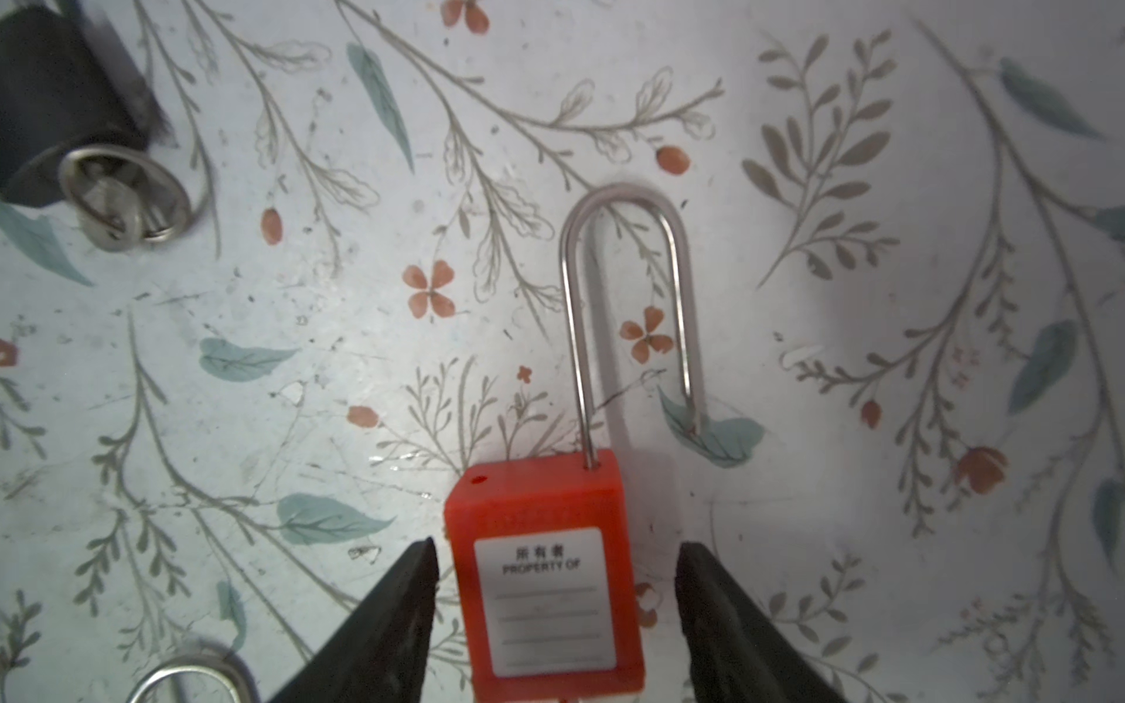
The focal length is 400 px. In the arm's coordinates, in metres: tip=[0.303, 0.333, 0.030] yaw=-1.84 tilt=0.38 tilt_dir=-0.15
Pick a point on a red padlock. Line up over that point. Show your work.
Red padlock: pixel (548, 579)
Going straight down, the gripper lands at: (554, 565)
Offset right in the picture ~ -0.001 m
Offset up in the picture ~ 0.003 m
Picture right, in the arm's axes = (cos(yaw), sin(yaw)) = (cos(-1.84), sin(-1.84)) = (-0.266, -0.964)
Picture up, in the arm's axes = (-sin(yaw), cos(yaw)) = (0.964, -0.266)
Move = offset right * picture right + offset up * picture up = -0.001 * (-0.266, -0.964) + 0.003 * (0.964, -0.266) = (0.003, 0.000) m
Target = tip + move = (0.303, 0.333) + (0.003, 0.000) = (0.306, 0.333) m
Distance to move = sqrt(0.003**2 + 0.000**2) = 0.003 m
Lined up before moving (within 0.02 m)? 0.003 < 0.02, so yes
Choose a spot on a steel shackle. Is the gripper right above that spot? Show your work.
Steel shackle: pixel (620, 191)
Going straight down, the gripper lands at: (554, 565)
Offset right in the picture ~ 0.014 m
Offset up in the picture ~ 0.083 m
Picture right, in the arm's axes = (cos(yaw), sin(yaw)) = (cos(-1.84), sin(-1.84)) = (-0.266, -0.964)
Picture up, in the arm's axes = (-sin(yaw), cos(yaw)) = (0.964, -0.266)
Move = offset right * picture right + offset up * picture up = 0.014 * (-0.266, -0.964) + 0.083 * (0.964, -0.266) = (0.076, -0.036) m
Target = tip + move = (0.303, 0.333) + (0.076, -0.036) = (0.379, 0.297) m
Distance to move = sqrt(0.076**2 + (-0.036)**2) = 0.084 m
Lined up (within 0.02 m)? 0.084 >= 0.02, so no
